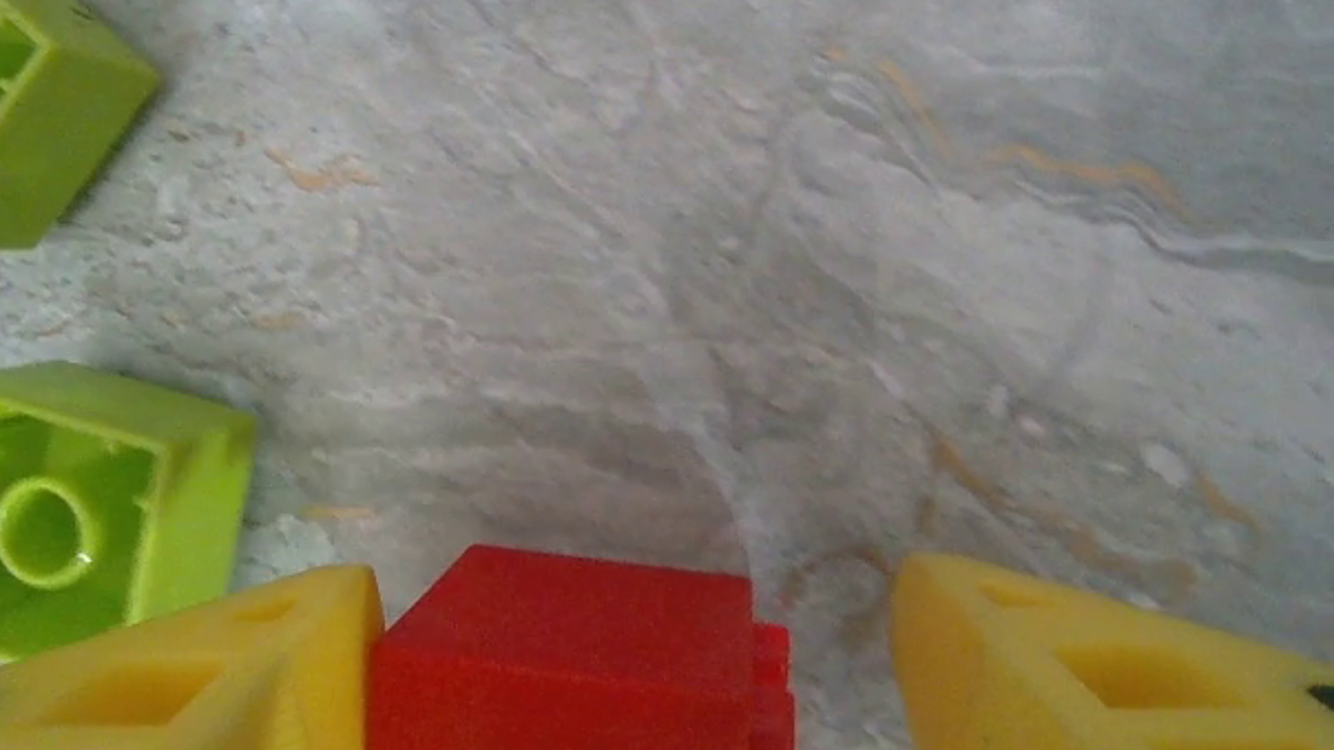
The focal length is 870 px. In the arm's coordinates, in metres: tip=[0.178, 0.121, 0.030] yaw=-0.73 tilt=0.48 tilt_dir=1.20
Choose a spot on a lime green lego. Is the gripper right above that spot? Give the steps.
Lime green lego: at (82, 494)
Going straight down, the gripper lands at: (638, 602)
Error right in the image ≈ -0.069 m
Error up in the image ≈ 0.009 m
Image right, in the arm's axes = (cos(yaw), sin(yaw)) = (cos(-0.73), sin(-0.73)) = (0.745, -0.667)
Image up, in the arm's axes = (-sin(yaw), cos(yaw)) = (0.667, 0.745)
Move = error right × image right + error up × image up = -0.069 × (0.745, -0.667) + 0.009 × (0.667, 0.745) = (-0.045, 0.053) m
Target = tip + move = (0.178, 0.121) + (-0.045, 0.053) = (0.133, 0.174) m
Length of the move = √((-0.045)² + 0.053²) = 0.070 m
Lined up (within 0.02 m)? 0.070 ≥ 0.02, so no
